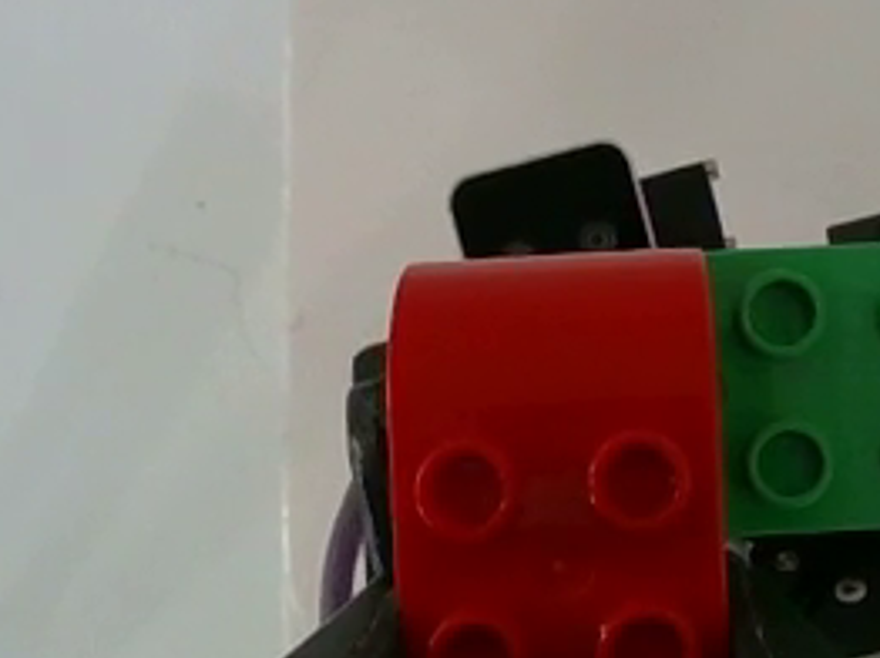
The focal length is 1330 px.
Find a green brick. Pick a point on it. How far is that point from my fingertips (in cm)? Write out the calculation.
Where the fingertips would meet: at (581, 591), depth ≈ 14.9 cm
Green brick: at (858, 344), depth ≈ 14.0 cm
Ahead = object depth - fingertip depth = 14.0 - 14.9 = -0.9 cm
Right of the fingertips ≈ 3.0 cm
Down from the fingertips ≈ -2.7 cm
Distance = √(ahead² + right² + down²) = √((-0.9)² + 3.0² + (-2.7)²) = 4.1 cm
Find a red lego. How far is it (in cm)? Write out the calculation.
Location: (559, 485)
Edges: (393, 558), (722, 541)
Apparent span = √((722 - 393)² + (558 - 541)²) = 329 px
Real span ≈ 3.1 cm
Distance = focal length · real span / apparent span = 1330 · 3.1 / 329 = 12.5 cm
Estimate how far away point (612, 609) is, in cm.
12.4
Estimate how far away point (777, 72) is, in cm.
68.4
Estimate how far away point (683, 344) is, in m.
0.126
